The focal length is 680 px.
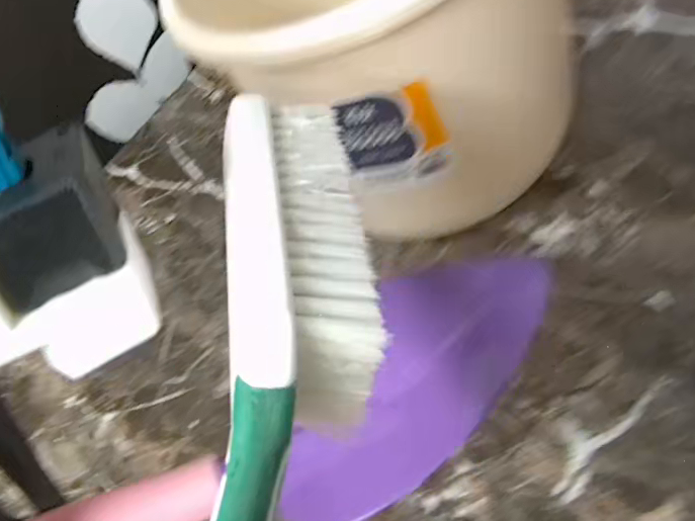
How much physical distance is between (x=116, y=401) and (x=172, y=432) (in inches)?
2.28

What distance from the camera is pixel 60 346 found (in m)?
0.15

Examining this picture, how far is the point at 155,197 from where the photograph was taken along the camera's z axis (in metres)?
0.57

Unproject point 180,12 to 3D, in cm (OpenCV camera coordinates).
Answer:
(-8.8, -12.0, 34.5)

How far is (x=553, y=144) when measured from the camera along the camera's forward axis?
427mm

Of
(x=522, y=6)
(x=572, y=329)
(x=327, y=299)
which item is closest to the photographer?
(x=327, y=299)

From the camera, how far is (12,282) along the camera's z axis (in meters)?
0.14

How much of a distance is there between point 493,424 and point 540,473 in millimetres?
31

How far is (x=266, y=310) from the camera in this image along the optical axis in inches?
4.94

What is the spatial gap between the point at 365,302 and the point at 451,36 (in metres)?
0.22

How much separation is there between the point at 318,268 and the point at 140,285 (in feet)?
0.15

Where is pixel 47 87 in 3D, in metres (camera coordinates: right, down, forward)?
(-0.293, -0.158, 0.617)

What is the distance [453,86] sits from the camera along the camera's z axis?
34.1 centimetres

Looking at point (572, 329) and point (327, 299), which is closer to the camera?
point (327, 299)

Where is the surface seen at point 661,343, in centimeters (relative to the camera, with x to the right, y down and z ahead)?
(14.3, 3.7, 36.7)

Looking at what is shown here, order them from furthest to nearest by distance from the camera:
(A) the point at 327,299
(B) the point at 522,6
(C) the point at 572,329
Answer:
(C) the point at 572,329
(B) the point at 522,6
(A) the point at 327,299

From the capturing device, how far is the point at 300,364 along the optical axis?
127 mm

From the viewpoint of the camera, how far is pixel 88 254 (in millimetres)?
146

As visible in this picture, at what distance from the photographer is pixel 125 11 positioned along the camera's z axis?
0.65 metres

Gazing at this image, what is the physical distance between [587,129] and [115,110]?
449 millimetres

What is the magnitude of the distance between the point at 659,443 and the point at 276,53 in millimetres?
235
